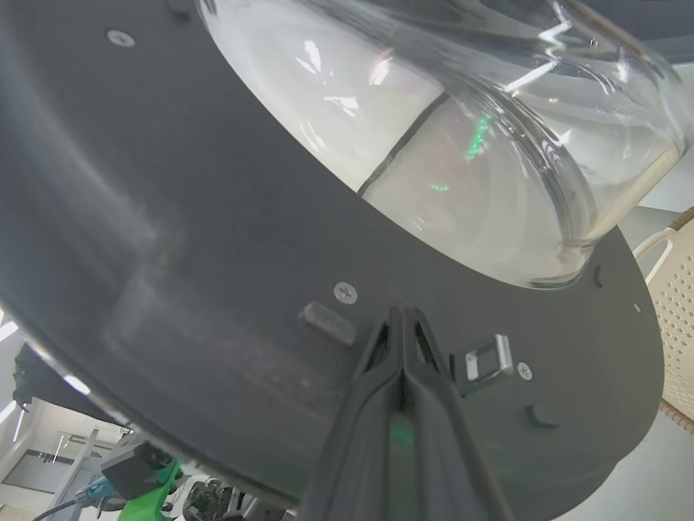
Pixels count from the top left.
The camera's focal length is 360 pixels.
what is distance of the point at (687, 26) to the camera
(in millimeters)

Approximately 243 millimeters

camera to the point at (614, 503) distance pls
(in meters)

Approximately 0.409 meters

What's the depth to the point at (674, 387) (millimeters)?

Approximately 334 millimeters

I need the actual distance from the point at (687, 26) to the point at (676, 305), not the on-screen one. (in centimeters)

Approximately 27.7 centimeters

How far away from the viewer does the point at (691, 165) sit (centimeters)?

Approximately 33.1 centimeters

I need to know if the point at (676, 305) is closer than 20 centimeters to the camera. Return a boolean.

False

